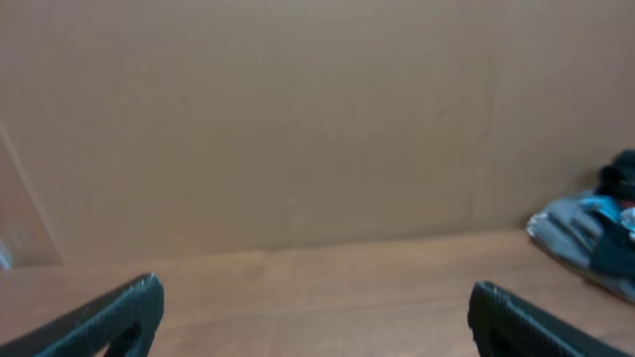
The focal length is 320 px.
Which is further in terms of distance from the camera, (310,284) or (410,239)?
(410,239)

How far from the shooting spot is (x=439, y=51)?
0.524 m

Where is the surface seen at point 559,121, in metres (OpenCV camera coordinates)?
(0.460, -0.110, 0.609)

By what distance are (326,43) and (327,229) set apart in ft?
1.129

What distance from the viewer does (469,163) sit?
24.48 inches

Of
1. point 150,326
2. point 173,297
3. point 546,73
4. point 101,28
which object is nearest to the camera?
point 150,326

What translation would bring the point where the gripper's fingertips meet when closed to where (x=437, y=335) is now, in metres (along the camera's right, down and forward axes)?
(0.167, 0.185, 0.352)

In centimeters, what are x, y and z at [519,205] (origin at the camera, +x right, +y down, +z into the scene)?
(42.7, 5.6, 68.0)

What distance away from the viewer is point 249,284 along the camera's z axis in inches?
21.68

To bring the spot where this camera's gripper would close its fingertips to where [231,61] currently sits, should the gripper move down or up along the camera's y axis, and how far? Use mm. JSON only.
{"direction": "up", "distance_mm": 214}

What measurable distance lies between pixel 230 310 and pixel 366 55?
455 millimetres

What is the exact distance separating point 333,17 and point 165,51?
10.11 inches

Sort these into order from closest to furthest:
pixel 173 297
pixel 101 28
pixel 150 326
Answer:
pixel 150 326 < pixel 101 28 < pixel 173 297

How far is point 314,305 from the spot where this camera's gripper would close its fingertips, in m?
0.439

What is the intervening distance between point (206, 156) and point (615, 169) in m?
0.688

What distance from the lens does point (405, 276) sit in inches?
22.05

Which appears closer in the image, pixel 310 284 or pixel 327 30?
pixel 327 30

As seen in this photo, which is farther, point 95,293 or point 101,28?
point 95,293

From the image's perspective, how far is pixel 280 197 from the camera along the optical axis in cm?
60.2

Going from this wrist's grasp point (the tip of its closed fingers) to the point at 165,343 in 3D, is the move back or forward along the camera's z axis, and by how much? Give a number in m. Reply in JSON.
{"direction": "forward", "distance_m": 0.350}

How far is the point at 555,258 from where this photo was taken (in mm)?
592

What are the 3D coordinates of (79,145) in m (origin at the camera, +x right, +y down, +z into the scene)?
(-0.389, -0.055, 0.520)

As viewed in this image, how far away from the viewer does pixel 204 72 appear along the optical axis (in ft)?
1.624

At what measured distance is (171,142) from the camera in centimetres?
53.4

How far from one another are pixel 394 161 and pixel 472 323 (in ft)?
1.703

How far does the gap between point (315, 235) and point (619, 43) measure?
64.2 centimetres

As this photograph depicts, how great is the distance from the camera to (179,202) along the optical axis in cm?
58.2
